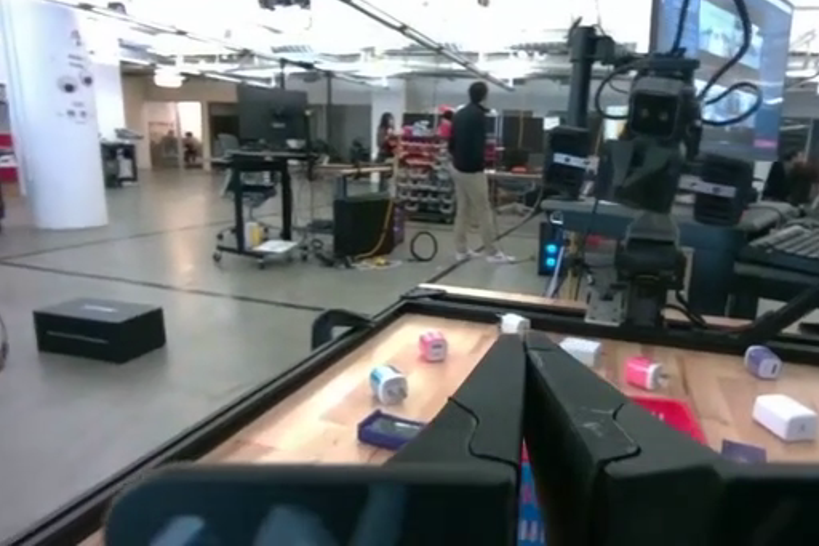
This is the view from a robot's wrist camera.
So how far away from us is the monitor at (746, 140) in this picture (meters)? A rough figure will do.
1.30m
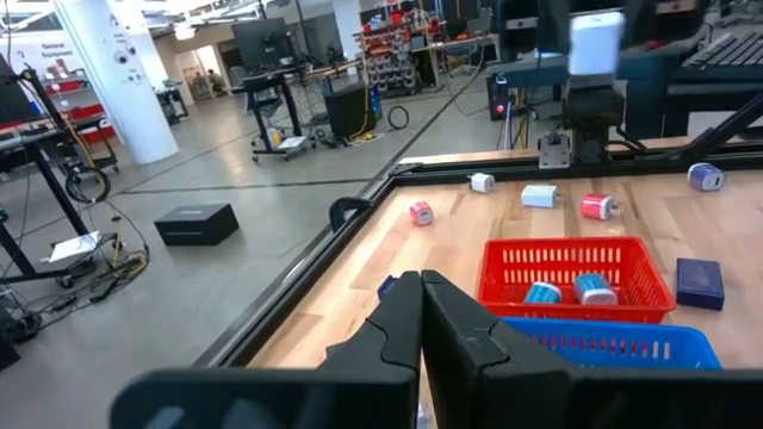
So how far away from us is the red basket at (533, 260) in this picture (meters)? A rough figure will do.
0.43m
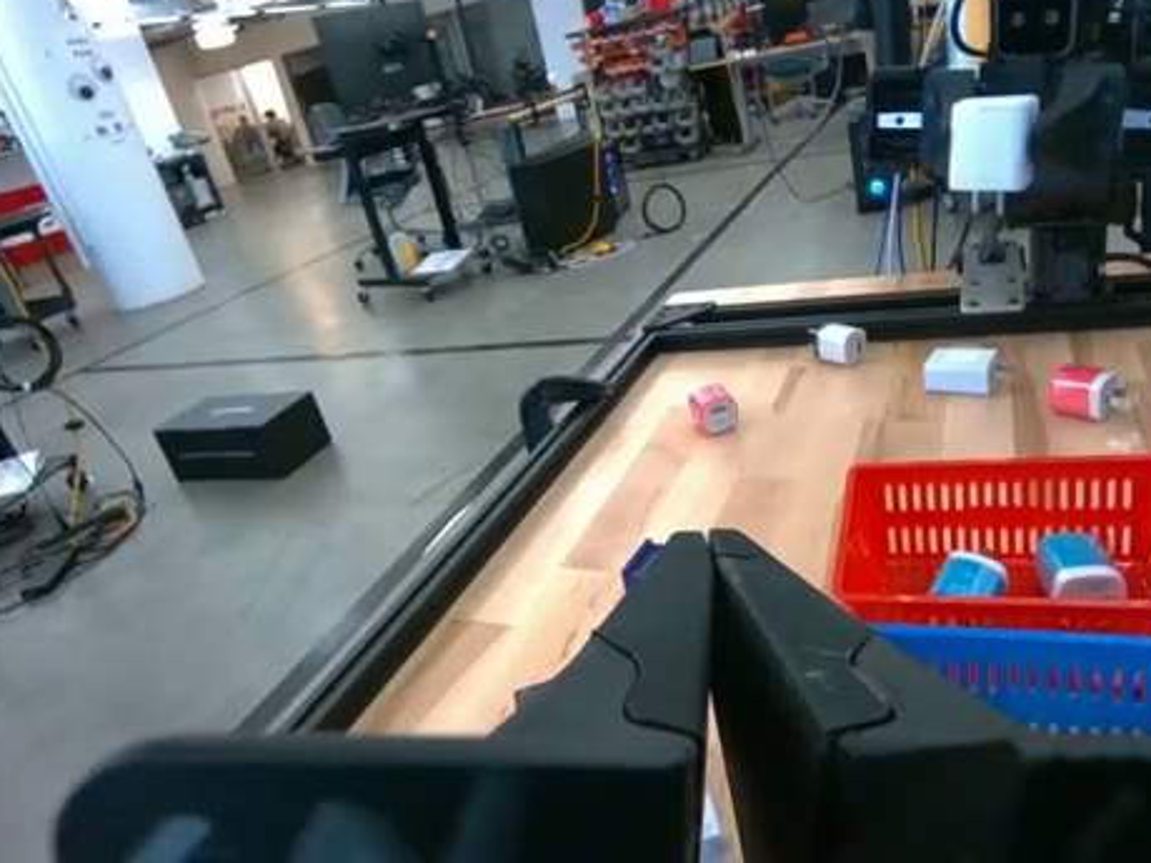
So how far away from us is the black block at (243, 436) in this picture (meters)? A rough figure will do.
2.73m
